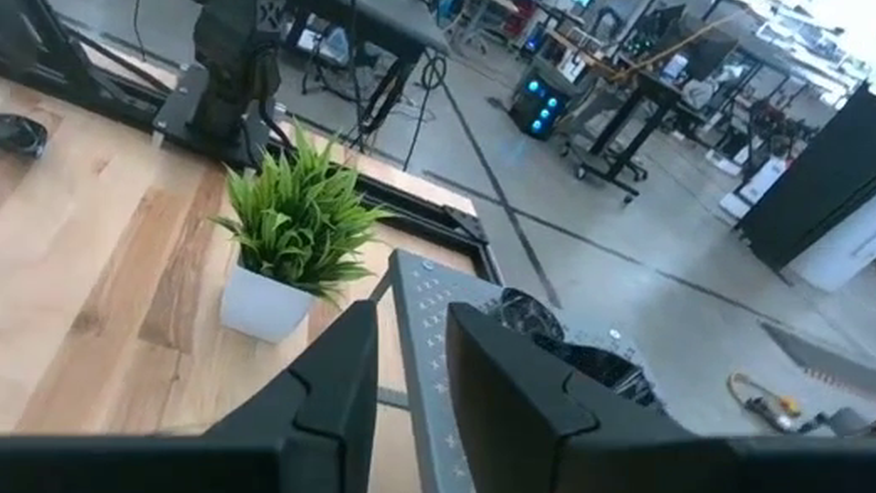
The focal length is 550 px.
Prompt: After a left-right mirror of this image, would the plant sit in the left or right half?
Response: right

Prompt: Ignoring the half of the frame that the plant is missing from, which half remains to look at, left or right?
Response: left

